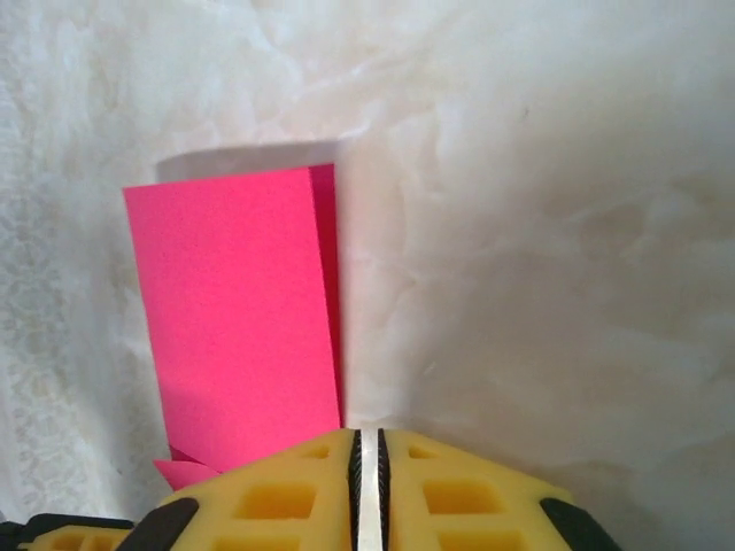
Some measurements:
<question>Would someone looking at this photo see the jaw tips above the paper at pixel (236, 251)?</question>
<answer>No.</answer>
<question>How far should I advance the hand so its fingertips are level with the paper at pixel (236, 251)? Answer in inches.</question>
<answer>Approximately 1.5 inches.</answer>
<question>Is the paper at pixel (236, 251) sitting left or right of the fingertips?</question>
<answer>Left.</answer>
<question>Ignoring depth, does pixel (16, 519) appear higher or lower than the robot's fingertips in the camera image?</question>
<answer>Lower.</answer>
